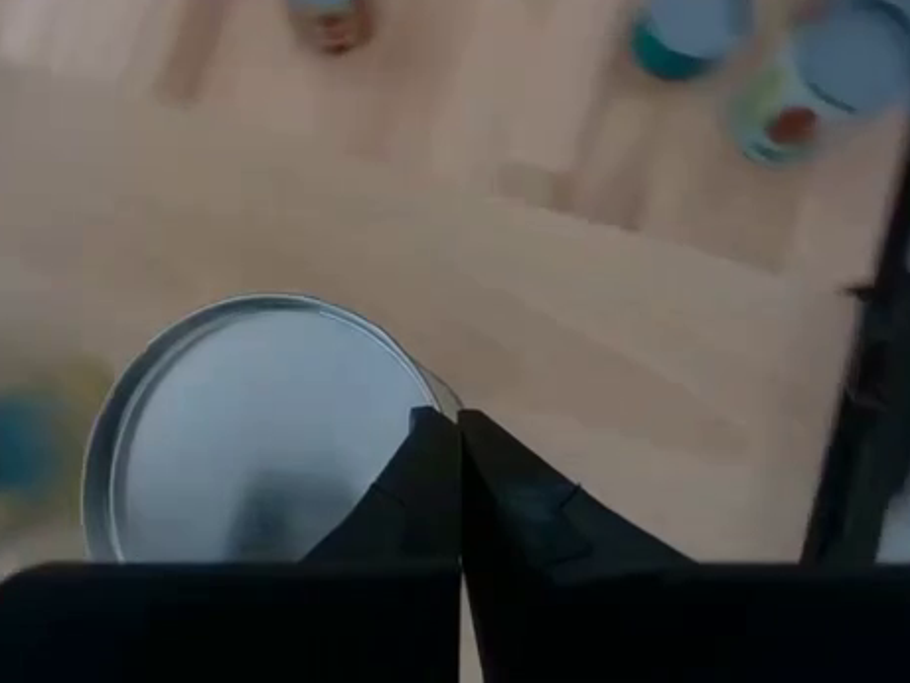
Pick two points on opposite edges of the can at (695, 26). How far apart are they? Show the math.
Actual size ≈ 6.9 cm
Edge pixels: (634, 26), (751, 26)
Apparent size = 751 - 634 = 117 px
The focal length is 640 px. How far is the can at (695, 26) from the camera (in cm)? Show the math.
Depth = focal length · actual size / apparent size = 640 · 6.9 / 117 = 37.7 cm
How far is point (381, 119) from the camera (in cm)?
41.3
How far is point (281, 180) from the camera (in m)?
0.261
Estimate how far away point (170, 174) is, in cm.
26.2
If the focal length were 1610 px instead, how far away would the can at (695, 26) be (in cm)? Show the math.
Depth = focal length · actual size / apparent size = 1610 · 6.9 / 117 = 94.9 cm
